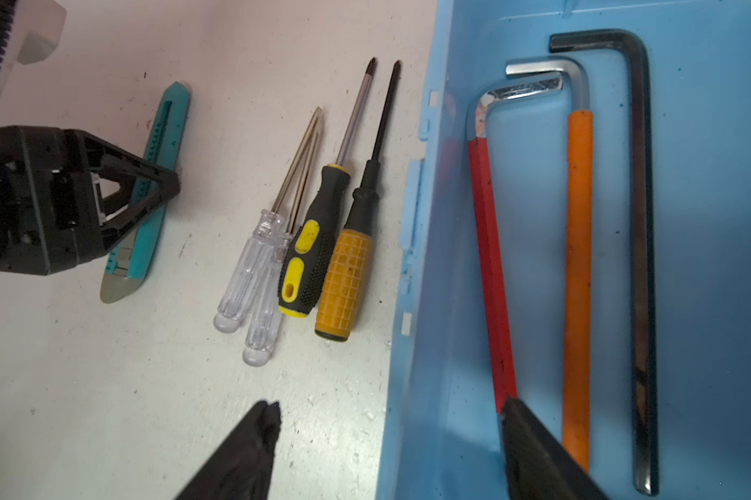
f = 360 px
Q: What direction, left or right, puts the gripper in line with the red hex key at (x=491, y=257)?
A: right
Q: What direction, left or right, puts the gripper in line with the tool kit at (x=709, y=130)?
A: right
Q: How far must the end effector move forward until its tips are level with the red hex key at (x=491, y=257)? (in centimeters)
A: 8.8
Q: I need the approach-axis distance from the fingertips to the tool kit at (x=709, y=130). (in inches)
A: 4.1
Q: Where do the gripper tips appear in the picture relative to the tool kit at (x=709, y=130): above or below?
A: below
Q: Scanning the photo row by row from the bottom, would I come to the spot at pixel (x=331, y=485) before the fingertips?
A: yes
